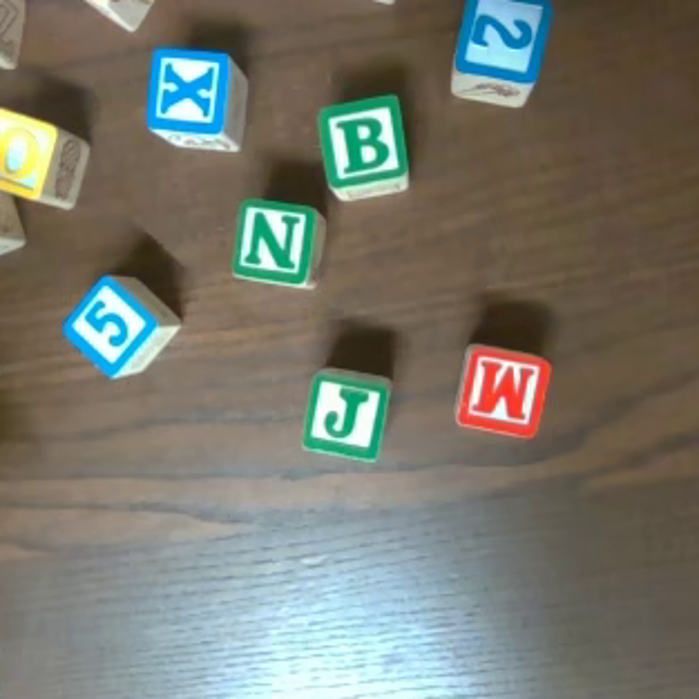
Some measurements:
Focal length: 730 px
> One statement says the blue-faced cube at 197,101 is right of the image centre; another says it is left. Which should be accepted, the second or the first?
the second
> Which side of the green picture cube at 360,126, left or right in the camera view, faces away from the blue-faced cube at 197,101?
right
